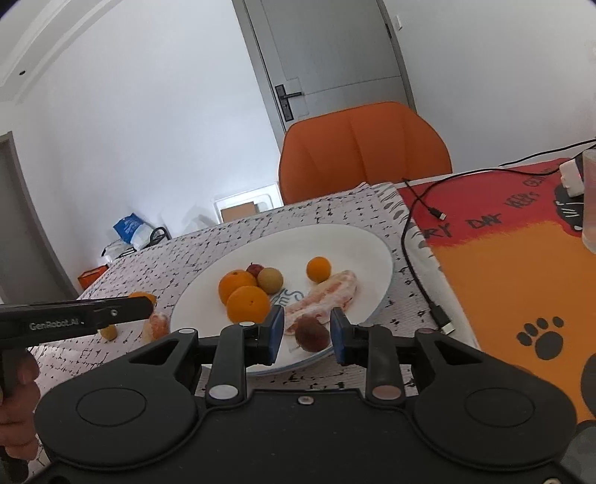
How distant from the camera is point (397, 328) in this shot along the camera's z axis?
0.643ft

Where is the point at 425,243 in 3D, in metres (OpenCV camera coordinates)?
(0.121, -0.003, 0.265)

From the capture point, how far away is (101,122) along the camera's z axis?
5.029 feet

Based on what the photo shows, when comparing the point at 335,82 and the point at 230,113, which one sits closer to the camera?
the point at 335,82

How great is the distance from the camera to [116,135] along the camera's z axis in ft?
5.21

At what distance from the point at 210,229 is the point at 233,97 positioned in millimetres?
1316

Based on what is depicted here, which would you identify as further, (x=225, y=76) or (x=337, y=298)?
(x=225, y=76)

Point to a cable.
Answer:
(411, 270)

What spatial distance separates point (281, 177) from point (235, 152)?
111.6 cm

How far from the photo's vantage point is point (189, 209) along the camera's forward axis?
184.6 cm

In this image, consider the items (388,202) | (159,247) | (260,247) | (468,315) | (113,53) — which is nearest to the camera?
(468,315)

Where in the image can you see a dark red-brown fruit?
(312,333)

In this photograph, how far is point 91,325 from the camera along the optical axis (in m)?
0.12

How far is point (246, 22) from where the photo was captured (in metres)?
1.25

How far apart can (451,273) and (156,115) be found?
77.49 inches

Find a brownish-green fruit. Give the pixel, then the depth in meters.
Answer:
(270,279), 0.267 meters

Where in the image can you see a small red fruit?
(254, 268)

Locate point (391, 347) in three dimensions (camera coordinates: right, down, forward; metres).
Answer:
(0.026, 0.031, 0.078)

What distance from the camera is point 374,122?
0.72 metres

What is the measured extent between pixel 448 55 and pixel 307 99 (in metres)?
0.88

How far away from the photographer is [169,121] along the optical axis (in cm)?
156.3
